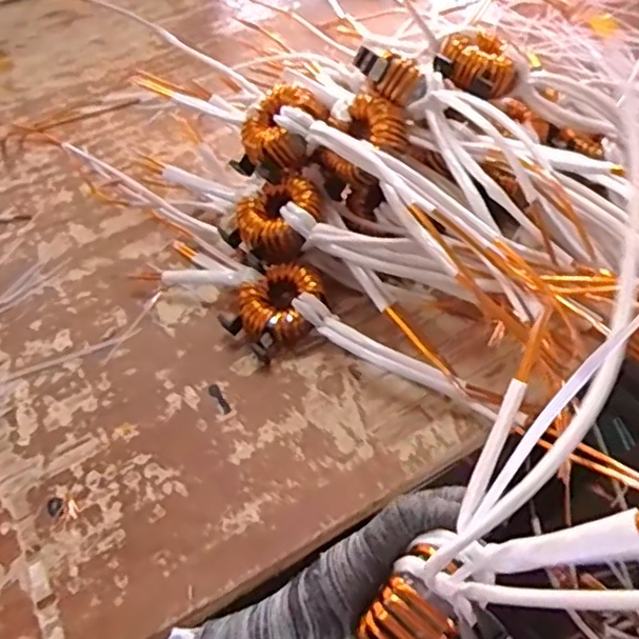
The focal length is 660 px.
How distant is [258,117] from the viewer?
2.014ft

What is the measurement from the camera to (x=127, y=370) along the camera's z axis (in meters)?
0.60

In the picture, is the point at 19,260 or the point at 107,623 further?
the point at 19,260

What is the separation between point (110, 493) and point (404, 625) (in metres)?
0.29

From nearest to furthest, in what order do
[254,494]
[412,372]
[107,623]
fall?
1. [107,623]
2. [254,494]
3. [412,372]

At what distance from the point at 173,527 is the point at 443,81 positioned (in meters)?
0.45

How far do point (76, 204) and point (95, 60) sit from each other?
33.4cm

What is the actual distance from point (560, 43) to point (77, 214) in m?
0.67

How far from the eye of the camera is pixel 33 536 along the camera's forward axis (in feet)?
1.64

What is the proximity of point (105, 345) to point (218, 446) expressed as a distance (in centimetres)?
15.9

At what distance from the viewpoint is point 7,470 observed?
53.8cm

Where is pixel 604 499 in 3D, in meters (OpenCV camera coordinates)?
(0.342, 0.216, 0.792)

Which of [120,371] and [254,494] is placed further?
[120,371]

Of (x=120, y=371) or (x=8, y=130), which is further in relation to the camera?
(x=8, y=130)

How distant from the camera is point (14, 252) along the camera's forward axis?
27.76 inches

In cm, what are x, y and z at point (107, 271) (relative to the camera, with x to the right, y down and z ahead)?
(-21.7, -5.0, 68.2)

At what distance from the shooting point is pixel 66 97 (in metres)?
0.90

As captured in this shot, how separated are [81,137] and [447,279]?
1.766ft

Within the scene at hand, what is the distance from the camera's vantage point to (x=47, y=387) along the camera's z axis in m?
0.59

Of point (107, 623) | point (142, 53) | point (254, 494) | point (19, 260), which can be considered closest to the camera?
point (107, 623)

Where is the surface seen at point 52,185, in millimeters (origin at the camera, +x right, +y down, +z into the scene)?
(-311, -156, 772)

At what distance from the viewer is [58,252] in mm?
701

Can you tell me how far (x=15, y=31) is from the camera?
40.07 inches
